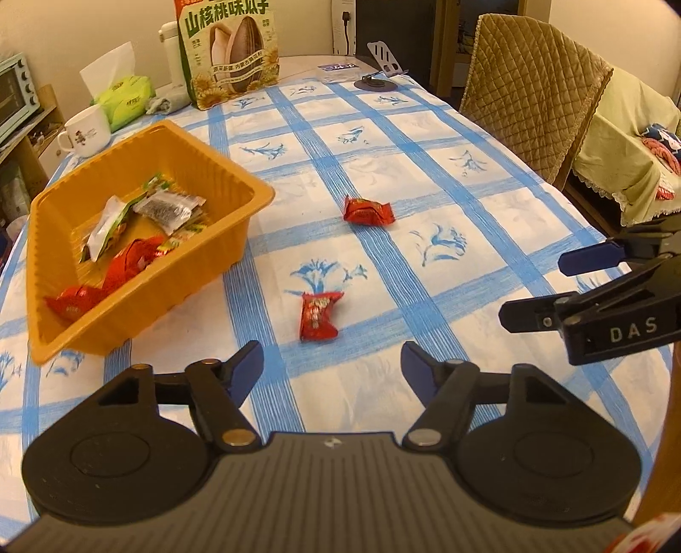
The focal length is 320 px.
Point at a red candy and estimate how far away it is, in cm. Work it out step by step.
Location: (315, 319)
Endpoints: (319, 340), (323, 293)
Size in the image = √((323 − 319)² + (340 − 293)²) = 47 px
True size ≈ 3.3 cm
Distance = focal length × true size / size in the image = 320 × 3.3 / 47 = 22.5 cm
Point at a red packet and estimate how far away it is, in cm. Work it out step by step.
Location: (360, 212)
Endpoints: (344, 208), (394, 217)
Size in the image = √((394 − 344)² + (217 − 208)²) = 51 px
True size ≈ 4.6 cm
Distance = focal length × true size / size in the image = 320 × 4.6 / 51 = 28.9 cm
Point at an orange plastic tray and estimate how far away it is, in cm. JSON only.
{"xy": [69, 208], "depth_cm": 28.9}
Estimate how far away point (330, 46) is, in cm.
107.7
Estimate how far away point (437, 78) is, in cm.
237.8
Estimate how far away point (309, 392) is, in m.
0.191
